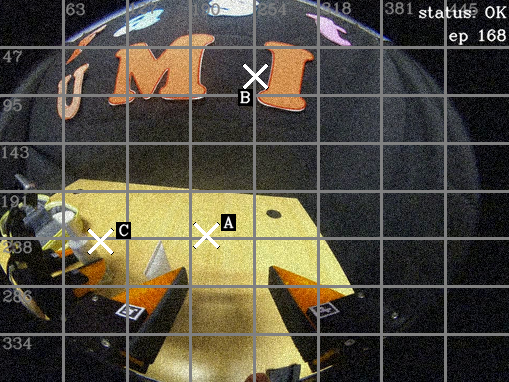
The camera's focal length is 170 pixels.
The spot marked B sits 40.5 cm from the camera.
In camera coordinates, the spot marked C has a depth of 28.7 cm.
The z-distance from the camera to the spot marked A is 41.6 cm.
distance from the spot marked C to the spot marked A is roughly 30.0 cm
